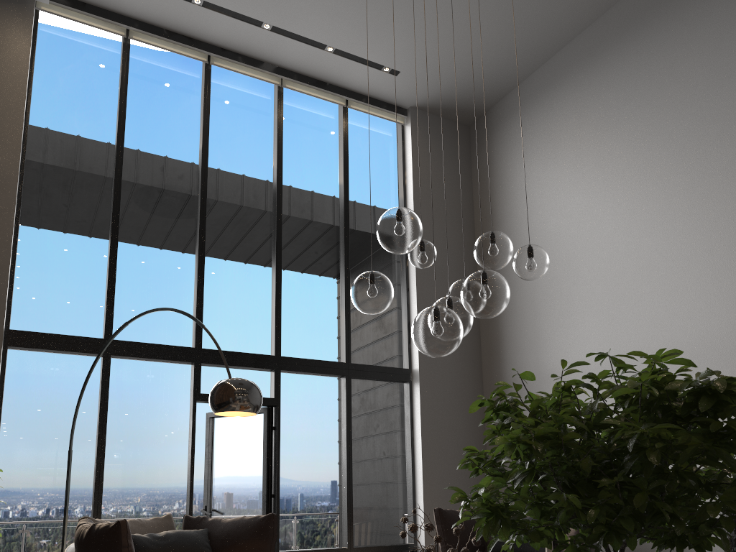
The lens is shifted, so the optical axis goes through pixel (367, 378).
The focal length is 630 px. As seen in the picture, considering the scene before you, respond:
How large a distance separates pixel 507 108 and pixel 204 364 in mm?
4945

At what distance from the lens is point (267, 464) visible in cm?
662

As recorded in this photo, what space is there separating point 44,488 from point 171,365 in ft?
5.26

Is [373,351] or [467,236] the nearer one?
[373,351]

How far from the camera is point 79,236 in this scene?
20.1ft

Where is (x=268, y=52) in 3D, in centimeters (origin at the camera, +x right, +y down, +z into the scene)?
(-112, -368, 710)

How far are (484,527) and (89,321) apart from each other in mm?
6202

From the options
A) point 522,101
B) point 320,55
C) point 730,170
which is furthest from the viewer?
point 522,101

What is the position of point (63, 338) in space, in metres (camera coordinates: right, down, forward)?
(-2.81, -0.37, 5.80)

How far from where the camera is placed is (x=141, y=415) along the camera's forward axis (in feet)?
20.1

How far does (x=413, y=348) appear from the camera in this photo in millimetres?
7612

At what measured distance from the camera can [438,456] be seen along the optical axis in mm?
7390

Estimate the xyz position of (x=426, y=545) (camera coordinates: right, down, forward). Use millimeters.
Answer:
(661, 1882, 7100)

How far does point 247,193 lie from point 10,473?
12.3ft

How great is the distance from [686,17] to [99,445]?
6.66 meters

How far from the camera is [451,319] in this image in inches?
110

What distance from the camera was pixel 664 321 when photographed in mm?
5709

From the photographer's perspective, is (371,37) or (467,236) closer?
(371,37)

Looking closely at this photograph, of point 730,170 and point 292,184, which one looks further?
point 292,184

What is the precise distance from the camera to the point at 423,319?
2.80 meters

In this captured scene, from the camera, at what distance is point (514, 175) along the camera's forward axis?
303 inches

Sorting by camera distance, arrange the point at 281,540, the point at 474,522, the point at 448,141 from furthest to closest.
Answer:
1. the point at 448,141
2. the point at 281,540
3. the point at 474,522

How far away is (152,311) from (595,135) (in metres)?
4.92
